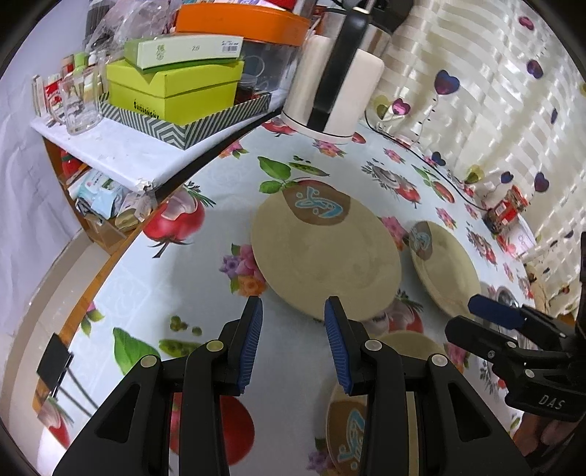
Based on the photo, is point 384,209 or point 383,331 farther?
point 384,209

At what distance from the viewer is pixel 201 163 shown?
28.1 cm

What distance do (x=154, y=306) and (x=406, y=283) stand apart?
24.3cm

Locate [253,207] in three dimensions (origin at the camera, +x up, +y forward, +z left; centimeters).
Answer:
(3.9, 22.5, 3.8)

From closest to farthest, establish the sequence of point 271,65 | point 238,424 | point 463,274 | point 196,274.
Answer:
point 238,424 < point 196,274 < point 463,274 < point 271,65

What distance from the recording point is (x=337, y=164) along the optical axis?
0.315m

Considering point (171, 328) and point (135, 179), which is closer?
point (171, 328)

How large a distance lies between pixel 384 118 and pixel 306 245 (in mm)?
468

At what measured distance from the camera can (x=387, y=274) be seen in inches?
7.96

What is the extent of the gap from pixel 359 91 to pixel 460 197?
0.366m

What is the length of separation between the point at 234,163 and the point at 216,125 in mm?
88

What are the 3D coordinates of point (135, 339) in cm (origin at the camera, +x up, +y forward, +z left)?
(-6.9, 12.6, 11.4)

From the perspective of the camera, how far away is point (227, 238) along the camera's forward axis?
0.645ft

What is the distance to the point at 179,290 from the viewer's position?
15.8 cm

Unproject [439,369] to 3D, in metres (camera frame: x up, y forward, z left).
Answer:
(-0.044, 0.058, -0.052)

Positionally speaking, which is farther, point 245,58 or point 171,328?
point 245,58

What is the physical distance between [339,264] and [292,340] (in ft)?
0.268

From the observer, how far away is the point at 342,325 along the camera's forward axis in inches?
3.73

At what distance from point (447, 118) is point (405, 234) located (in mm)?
369

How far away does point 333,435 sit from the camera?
113mm

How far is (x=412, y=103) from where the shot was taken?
0.411m

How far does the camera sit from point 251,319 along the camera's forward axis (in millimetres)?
96

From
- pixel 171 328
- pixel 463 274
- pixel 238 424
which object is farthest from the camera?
pixel 463 274
